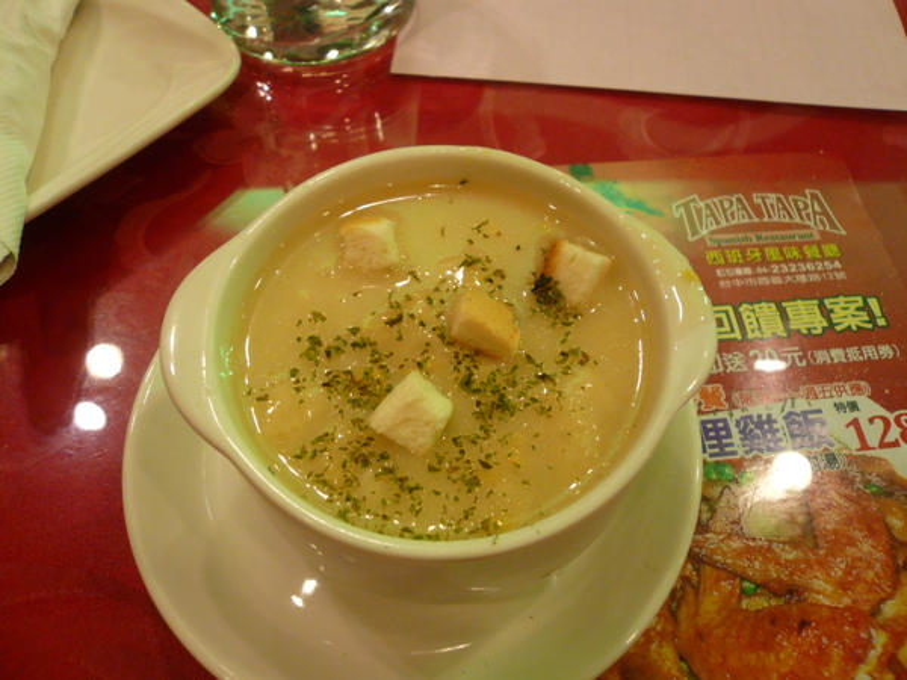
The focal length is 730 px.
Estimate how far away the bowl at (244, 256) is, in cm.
19.2
